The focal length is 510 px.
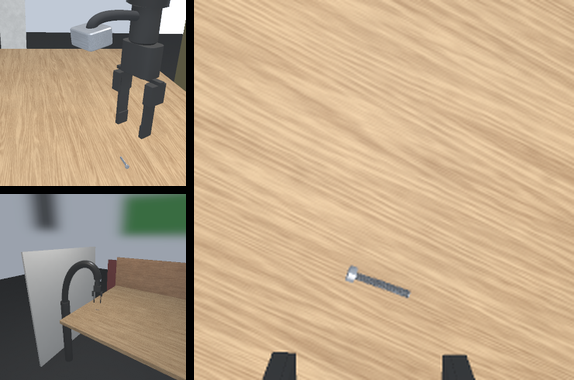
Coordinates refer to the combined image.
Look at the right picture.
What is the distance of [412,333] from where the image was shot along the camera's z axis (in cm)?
25.7

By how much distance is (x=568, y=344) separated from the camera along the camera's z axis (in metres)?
0.260

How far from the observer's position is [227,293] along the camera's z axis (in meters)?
0.250

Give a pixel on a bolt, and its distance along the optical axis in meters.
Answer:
[375,282], 0.246 meters

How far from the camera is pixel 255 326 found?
0.254m

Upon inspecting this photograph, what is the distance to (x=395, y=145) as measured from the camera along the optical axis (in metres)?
0.237

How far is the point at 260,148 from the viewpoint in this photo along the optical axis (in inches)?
9.26
